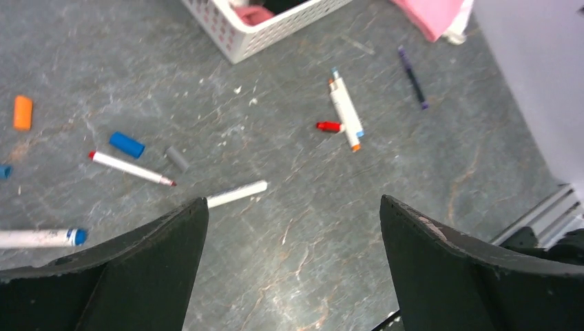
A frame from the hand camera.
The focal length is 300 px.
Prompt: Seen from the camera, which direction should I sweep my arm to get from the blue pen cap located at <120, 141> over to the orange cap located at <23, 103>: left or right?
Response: Left

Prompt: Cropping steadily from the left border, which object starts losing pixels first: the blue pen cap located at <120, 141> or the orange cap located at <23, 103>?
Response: The orange cap

